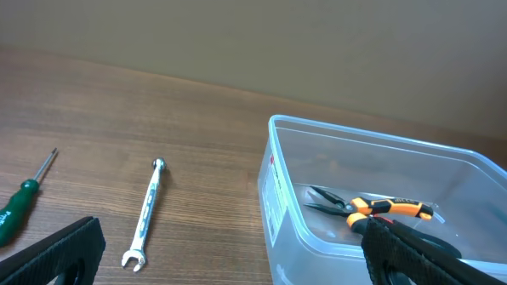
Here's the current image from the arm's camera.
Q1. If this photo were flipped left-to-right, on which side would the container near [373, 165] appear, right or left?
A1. left

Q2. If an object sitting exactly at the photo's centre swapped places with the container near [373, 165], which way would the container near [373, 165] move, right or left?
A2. left

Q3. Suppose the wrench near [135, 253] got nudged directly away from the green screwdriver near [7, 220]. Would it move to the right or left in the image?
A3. right

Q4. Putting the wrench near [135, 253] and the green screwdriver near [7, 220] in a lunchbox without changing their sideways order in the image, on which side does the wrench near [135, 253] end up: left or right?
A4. right

